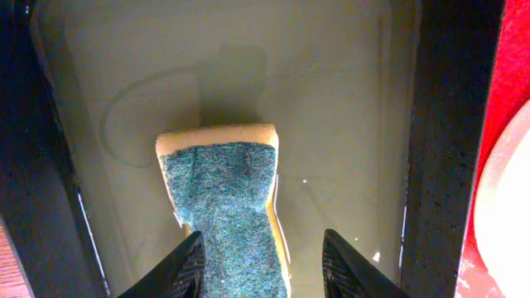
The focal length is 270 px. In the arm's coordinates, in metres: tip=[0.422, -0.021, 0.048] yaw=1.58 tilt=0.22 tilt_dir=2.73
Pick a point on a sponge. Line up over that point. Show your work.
Sponge: pixel (228, 199)
Where the gripper would land: (258, 208)
Error right in the picture ≈ -0.013 m
Error up in the picture ≈ 0.006 m
Picture right, in the arm's axes = (cos(yaw), sin(yaw)) = (cos(1.58), sin(1.58)) = (-0.009, 1.000)
Picture up, in the arm's axes = (-sin(yaw), cos(yaw)) = (-1.000, -0.009)
Move = error right · picture right + error up · picture up = -0.013 · (-0.009, 1.000) + 0.006 · (-1.000, -0.009) = (-0.006, -0.013) m
Target = tip + move = (0.422, -0.021) + (-0.006, -0.013) = (0.416, -0.034) m
Distance to move = √((-0.006)² + (-0.013)²) = 0.014 m
Lined up to begin with (within 0.02 m)? 0.014 < 0.02, so yes
